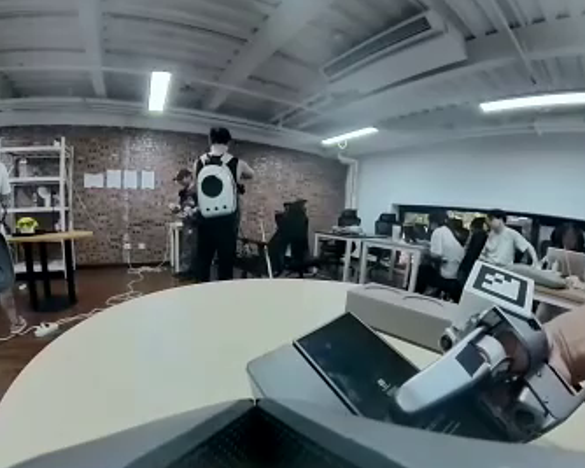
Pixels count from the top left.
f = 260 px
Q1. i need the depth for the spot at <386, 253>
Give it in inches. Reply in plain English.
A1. The range from the camera to the spot at <386, 253> is 191.7in.

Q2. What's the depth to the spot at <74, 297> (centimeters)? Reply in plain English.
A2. Measured from the camera, the spot at <74, 297> is 211.2cm away.

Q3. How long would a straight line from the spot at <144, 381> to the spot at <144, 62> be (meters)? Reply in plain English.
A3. The real-world distance between the spot at <144, 381> and the spot at <144, 62> is approximately 3.927m.

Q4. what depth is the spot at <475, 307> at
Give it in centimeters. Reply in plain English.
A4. From where the picture was taken, the spot at <475, 307> is about 21.6cm away.

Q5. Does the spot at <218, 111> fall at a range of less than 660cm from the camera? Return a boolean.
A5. True

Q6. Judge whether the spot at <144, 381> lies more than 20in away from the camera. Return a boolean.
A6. False

